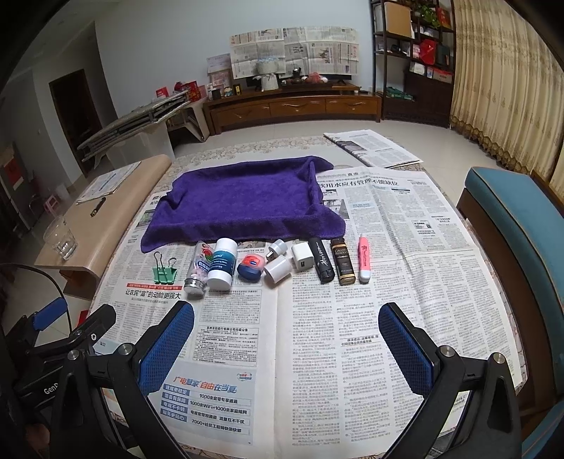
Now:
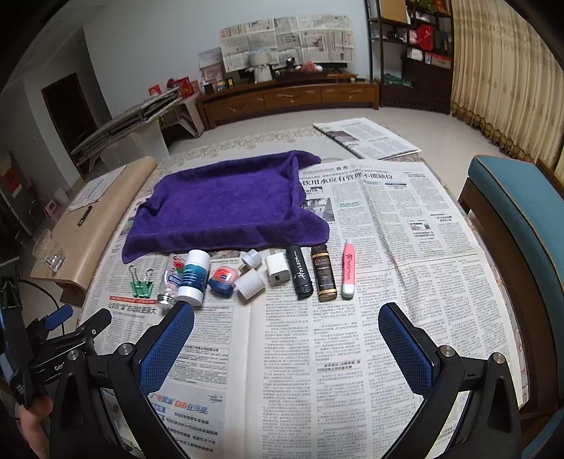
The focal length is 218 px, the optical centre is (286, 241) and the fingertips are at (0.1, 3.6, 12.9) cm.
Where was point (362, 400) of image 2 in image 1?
[382, 370]
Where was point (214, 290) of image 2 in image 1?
[242, 276]
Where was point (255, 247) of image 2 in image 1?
[281, 238]
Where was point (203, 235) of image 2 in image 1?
[231, 225]
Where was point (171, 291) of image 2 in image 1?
[198, 276]
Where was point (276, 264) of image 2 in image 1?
[302, 252]
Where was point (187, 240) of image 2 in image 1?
[214, 230]
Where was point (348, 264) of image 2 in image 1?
[364, 253]
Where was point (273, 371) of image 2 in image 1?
[301, 347]
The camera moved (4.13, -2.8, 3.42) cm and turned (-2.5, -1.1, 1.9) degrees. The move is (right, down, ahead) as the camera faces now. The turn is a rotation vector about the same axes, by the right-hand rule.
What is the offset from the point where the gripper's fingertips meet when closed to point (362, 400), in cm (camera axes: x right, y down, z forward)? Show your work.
In image 1: (382, 370)
Lens distortion: too large to triangulate
Depth ≈ 17.1 cm
Right of the camera ≈ 7.9 cm
Down from the camera ≈ 16.5 cm
Offset = (right, down, depth) − fingertips = (7.9, 16.5, 17.1) − (0.1, 3.6, 12.9) = (7.8, 12.9, 4.2) cm
Between the fingers? no
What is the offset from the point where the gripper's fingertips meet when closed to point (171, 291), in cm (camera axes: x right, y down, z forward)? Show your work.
In image 1: (198, 276)
Lens distortion: too large to triangulate
Depth ≈ 26.2 cm
Right of the camera ≈ -15.7 cm
Down from the camera ≈ 6.9 cm
Offset = (right, down, depth) − fingertips = (-15.7, 6.9, 26.2) − (0.1, 3.6, 12.9) = (-15.8, 3.3, 13.3) cm
Between the fingers? no
